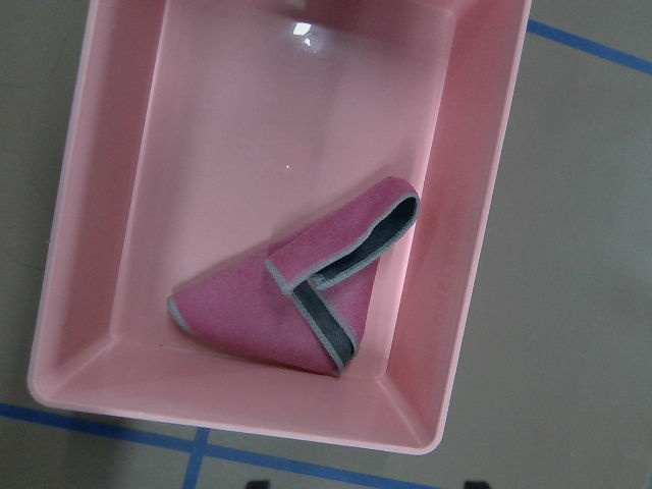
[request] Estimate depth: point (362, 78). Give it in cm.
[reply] approx. 37.2 centimeters
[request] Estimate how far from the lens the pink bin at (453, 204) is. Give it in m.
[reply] approx. 0.328 meters
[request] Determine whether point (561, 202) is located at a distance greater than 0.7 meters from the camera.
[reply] nope
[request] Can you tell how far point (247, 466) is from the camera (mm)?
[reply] approx. 383 millimeters
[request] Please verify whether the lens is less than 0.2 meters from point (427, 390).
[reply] nope
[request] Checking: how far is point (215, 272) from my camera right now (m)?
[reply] approx. 0.368 meters
